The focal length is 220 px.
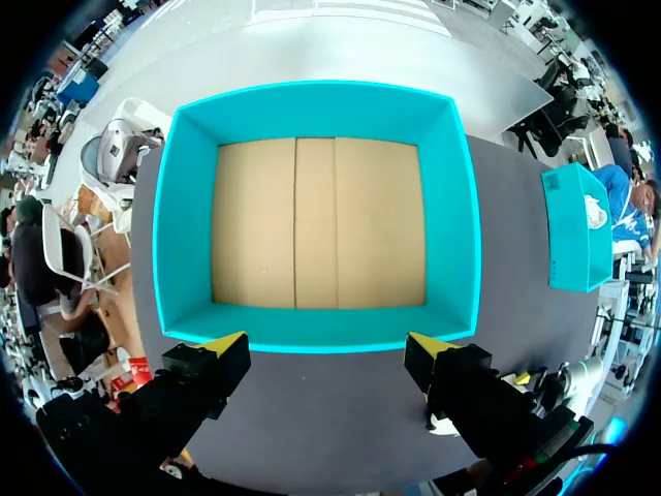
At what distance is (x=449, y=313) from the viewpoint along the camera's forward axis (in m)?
0.256

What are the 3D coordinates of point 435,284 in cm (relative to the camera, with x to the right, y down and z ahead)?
(16.2, 4.8, 30.2)

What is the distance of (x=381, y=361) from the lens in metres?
0.339

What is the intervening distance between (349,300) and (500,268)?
1.044 ft

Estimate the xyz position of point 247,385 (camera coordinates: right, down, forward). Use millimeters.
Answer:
(-153, 250, 337)

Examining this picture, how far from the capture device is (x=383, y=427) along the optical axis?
0.340 meters

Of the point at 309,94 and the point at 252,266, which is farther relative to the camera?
the point at 252,266

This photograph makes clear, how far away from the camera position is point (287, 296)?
1.086ft

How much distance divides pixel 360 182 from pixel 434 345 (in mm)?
291

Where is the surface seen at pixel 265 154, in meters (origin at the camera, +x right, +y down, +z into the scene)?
(-0.104, -0.165, 0.329)

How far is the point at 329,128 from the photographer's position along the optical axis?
304 millimetres

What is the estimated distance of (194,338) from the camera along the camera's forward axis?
0.647ft

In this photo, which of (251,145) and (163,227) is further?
(251,145)

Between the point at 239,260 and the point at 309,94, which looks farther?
the point at 239,260

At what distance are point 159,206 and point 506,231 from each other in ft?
1.928

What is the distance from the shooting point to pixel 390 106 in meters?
0.237

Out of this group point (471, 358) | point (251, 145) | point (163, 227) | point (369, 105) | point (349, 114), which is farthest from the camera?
point (251, 145)

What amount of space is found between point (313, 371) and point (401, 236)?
0.890 ft

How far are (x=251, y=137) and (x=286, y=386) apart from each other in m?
0.441

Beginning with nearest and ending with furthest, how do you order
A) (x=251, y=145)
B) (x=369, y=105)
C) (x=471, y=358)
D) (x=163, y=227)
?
(x=471, y=358), (x=163, y=227), (x=369, y=105), (x=251, y=145)

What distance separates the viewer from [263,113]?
25.1 centimetres

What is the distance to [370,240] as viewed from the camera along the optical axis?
33.3cm

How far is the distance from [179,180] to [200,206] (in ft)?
0.225
